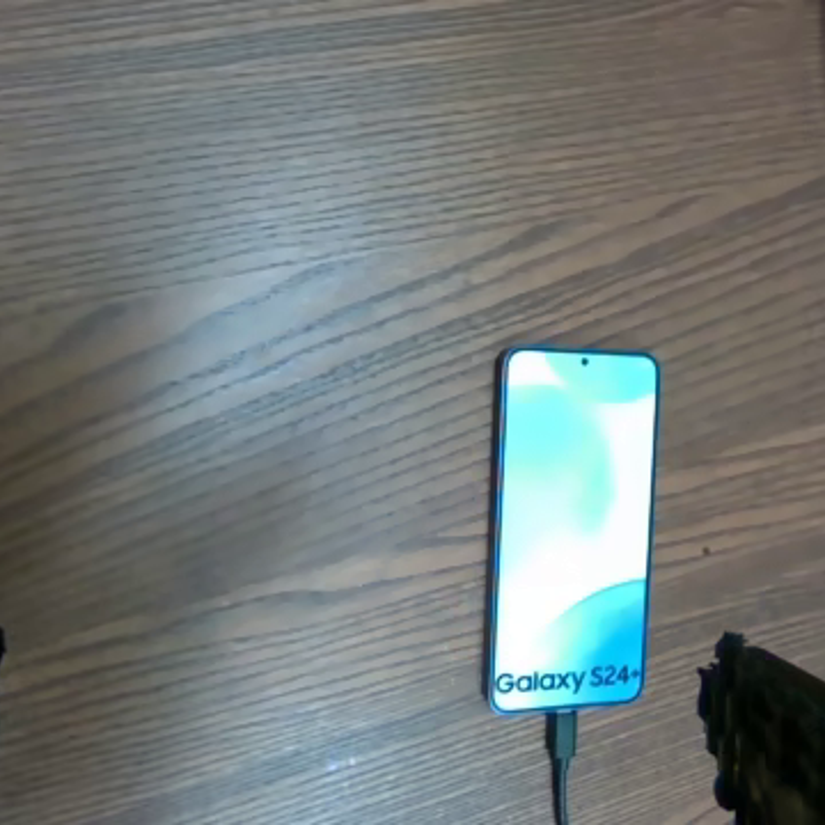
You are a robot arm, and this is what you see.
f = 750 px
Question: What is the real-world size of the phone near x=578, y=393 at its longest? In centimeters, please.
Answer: 15.6

